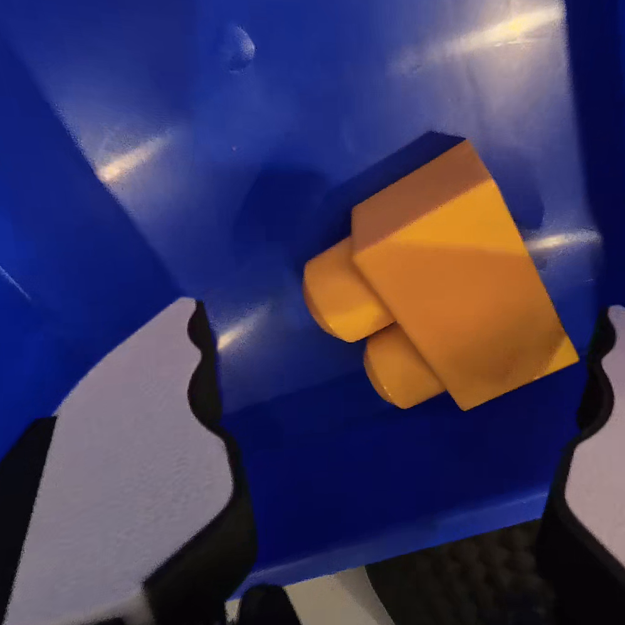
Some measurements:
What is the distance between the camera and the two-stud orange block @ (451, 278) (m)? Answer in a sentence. The estimated depth of the two-stud orange block @ (451, 278) from the camera is 0.115 meters.
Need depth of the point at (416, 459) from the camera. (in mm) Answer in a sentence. In this image, the depth of the point at (416, 459) is roughly 172 millimeters.
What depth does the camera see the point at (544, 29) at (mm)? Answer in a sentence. Along the camera's viewing axis, the point at (544, 29) is 117 millimeters out.
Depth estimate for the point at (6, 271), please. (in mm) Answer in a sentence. The z-distance from the camera to the point at (6, 271) is 171 millimeters.
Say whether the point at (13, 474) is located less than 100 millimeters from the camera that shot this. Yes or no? yes
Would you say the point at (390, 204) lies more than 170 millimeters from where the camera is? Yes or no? no
